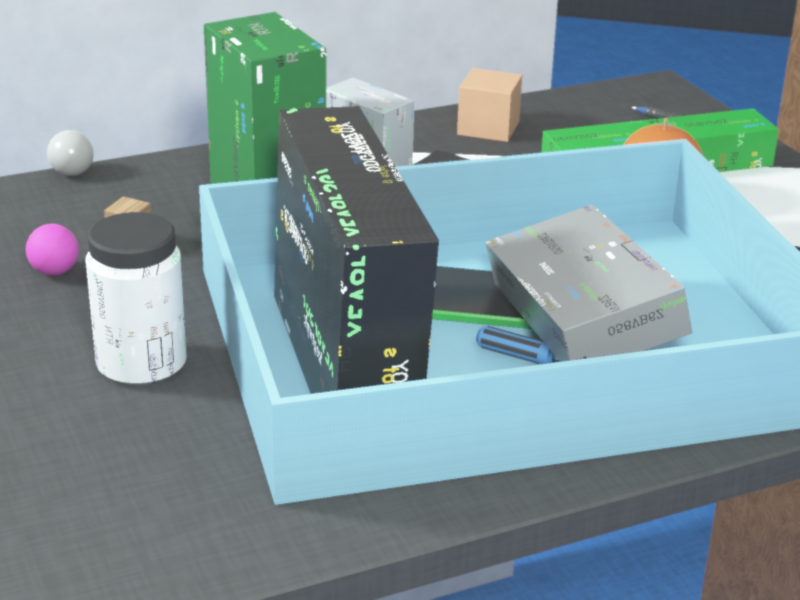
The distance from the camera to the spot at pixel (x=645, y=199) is 125 cm.
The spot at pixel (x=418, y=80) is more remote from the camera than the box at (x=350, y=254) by 86 cm.
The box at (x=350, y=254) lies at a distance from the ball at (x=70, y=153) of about 49 cm.
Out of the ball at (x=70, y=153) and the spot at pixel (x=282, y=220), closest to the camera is the spot at pixel (x=282, y=220).
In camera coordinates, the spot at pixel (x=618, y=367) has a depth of 95 cm.
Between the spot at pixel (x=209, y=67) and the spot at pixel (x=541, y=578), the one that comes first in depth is the spot at pixel (x=209, y=67).
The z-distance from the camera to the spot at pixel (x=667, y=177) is 124 cm.
